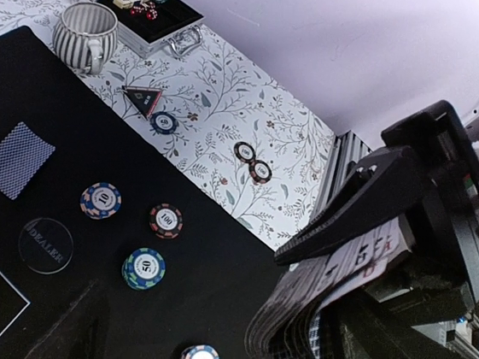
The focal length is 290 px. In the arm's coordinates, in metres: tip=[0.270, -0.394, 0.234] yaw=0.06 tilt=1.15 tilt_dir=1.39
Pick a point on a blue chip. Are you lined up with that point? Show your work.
Blue chip: at (164, 123)
Where the gripper would land if it went straight down: (117, 318)
Error right in the image ≈ 0.024 m
Error up in the image ≈ 0.269 m
Image right, in the arm's axes = (cos(yaw), sin(yaw)) = (cos(0.06), sin(0.06)) = (0.998, 0.060)
Image up, in the arm's axes = (-sin(yaw), cos(yaw)) = (-0.060, 0.998)
Move = error right × image right + error up × image up = 0.024 × (0.998, 0.060) + 0.269 × (-0.060, 0.998) = (0.008, 0.270) m
New position = tip + move = (0.270, -0.394) + (0.008, 0.270) = (0.278, -0.124) m
Length of the move = √(0.008² + 0.270²) = 0.270 m
Lined up (within 0.02 m)? 0.270 ≥ 0.02, so no
